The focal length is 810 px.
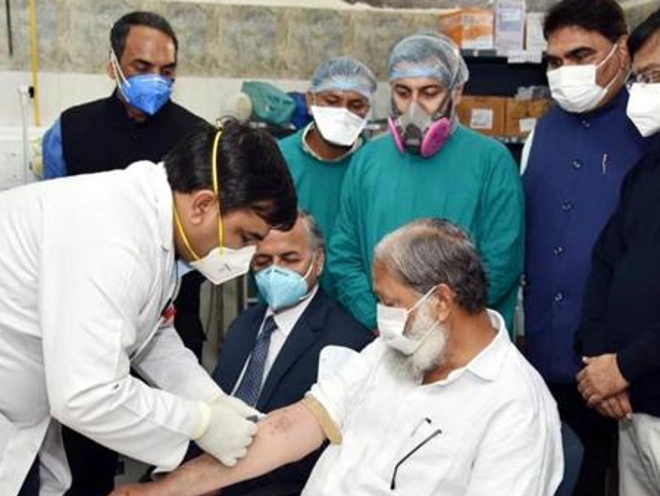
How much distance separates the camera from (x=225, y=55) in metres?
4.18

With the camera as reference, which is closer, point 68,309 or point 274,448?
point 68,309

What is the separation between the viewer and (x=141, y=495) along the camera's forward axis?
5.54 feet

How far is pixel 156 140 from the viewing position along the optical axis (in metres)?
2.59

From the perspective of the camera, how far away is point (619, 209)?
6.71 ft

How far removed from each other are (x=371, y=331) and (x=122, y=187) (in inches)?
37.4

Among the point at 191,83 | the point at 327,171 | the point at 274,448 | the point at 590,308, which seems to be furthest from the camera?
the point at 191,83

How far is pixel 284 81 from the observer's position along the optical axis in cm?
428

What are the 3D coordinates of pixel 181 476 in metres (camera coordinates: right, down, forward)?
(-0.31, 0.48, 1.67)

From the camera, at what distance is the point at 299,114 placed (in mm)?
4005

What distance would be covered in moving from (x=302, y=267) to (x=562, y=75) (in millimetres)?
884

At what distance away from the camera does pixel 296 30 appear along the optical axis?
168 inches

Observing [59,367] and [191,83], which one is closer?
[59,367]

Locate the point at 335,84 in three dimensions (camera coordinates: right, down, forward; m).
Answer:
(0.02, -0.52, 2.57)

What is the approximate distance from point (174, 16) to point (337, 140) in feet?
6.40

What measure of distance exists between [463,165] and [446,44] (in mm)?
358

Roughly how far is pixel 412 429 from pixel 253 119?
2591 millimetres

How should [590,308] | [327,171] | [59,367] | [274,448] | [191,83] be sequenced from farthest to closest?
[191,83] > [327,171] > [590,308] > [274,448] > [59,367]

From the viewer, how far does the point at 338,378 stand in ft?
6.04

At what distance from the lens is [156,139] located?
259cm

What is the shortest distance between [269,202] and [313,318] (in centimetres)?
74

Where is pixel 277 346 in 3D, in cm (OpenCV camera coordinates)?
(-14, 26, 212)

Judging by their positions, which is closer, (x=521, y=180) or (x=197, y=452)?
(x=197, y=452)
